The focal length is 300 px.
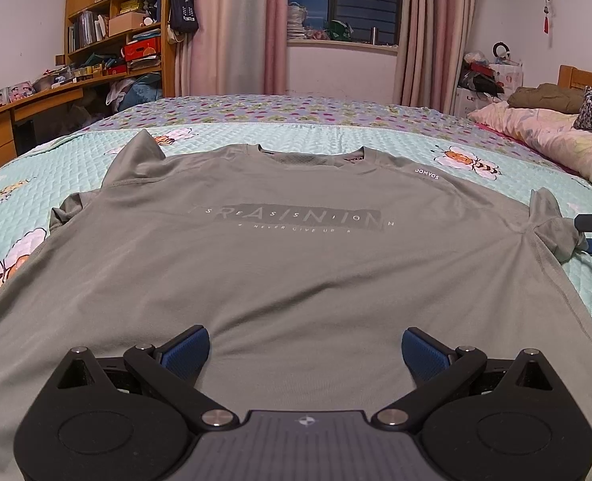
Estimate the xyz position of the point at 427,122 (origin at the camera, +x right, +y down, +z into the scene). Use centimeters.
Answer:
(43.2, -40.2, 87.4)

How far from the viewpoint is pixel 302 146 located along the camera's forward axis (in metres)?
0.446

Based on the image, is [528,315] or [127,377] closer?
[127,377]

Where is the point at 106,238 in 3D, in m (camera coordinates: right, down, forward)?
(-0.146, -0.004, 0.197)

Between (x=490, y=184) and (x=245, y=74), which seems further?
(x=245, y=74)

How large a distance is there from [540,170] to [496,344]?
2.197 feet

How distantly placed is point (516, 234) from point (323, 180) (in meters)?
0.207

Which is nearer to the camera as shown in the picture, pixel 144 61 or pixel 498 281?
pixel 498 281

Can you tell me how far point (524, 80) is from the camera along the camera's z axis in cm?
145.0

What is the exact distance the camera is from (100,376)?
0.068 meters

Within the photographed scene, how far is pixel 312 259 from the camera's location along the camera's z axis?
0.618ft

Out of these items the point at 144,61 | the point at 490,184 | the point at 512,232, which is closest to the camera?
the point at 512,232

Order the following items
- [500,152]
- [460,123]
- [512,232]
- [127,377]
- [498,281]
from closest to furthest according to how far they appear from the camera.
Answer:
[127,377], [498,281], [512,232], [500,152], [460,123]

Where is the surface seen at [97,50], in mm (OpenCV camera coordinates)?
(-1521, -1480, 1547)

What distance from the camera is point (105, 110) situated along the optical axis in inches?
66.99

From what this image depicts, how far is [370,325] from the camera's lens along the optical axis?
0.146 meters

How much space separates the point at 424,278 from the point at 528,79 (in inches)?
91.14

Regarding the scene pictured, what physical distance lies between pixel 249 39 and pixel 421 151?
6.164 ft

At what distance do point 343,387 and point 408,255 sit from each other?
113 millimetres

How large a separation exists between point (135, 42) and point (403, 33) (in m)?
1.871

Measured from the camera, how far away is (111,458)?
0.040m

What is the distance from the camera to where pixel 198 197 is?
0.852 feet

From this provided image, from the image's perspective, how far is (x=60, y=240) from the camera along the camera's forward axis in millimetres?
179
